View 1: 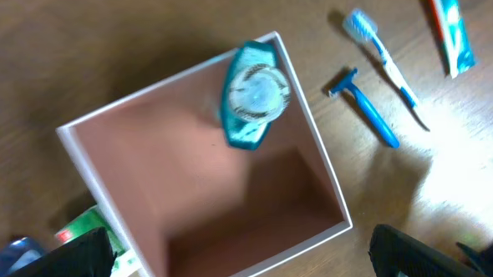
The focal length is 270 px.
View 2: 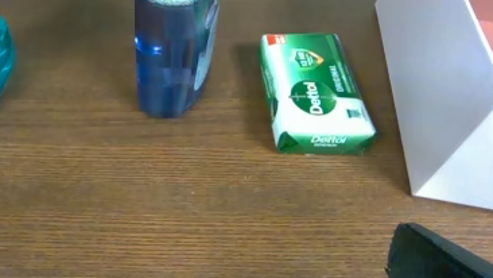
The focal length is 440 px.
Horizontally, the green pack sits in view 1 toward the left.
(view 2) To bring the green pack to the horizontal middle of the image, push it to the left.
